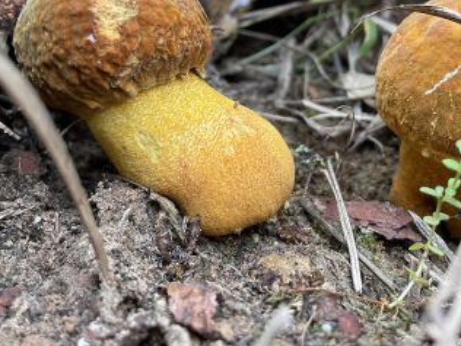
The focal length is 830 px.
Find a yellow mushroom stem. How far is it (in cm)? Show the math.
Pixel: (199, 152)
Edge pixels: (86, 114), (288, 194)
Span in the image = √((288 - 86)² + (194 - 114)²) = 217 px
Physical span ≈ 4.9 cm
Distance = focal length × physical span / span in the image = 830 × 4.9 / 217 = 18.7 cm
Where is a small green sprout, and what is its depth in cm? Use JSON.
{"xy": [451, 190], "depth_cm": 17.0}
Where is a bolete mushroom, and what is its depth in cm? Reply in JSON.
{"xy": [153, 91], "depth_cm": 19.2}
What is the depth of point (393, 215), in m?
0.208
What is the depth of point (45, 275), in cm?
17.0
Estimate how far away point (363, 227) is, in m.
0.203
